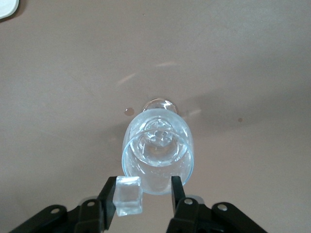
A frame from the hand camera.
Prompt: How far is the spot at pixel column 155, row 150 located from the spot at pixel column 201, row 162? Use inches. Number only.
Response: 8.1

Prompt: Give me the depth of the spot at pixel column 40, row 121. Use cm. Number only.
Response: 36.3

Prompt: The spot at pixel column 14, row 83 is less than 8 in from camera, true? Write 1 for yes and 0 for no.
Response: 0

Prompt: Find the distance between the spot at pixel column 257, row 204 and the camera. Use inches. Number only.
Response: 15.2

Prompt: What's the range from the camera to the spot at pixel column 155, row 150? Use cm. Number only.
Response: 19.3

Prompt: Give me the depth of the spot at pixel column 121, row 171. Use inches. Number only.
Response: 15.0

